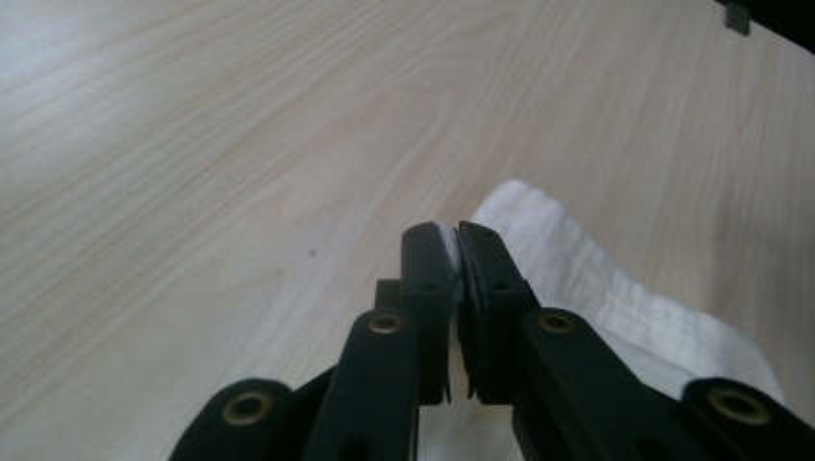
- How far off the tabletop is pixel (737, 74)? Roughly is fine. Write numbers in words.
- zero centimetres
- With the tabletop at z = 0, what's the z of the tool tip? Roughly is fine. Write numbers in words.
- five centimetres
